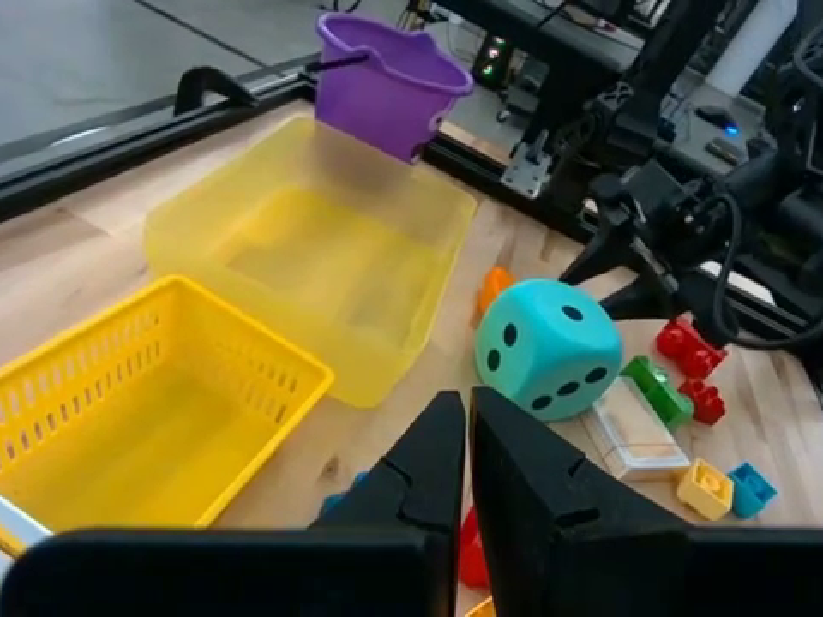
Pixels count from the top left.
Prompt: Of two statements, 'the yellow basket at (119, 431) is left of the centre' and 'the yellow basket at (119, 431) is right of the centre', which is true, the second or the first?
Response: the first

Prompt: From the camera's viewpoint, on which side of the blue brick at (755, 491) is the teal die at (549, 343) located: left or right?
Response: left

Prompt: When the wrist drifts left in the image from above the blue brick at (755, 491), is it going toward or away from the teal die at (549, 343)?
Response: toward

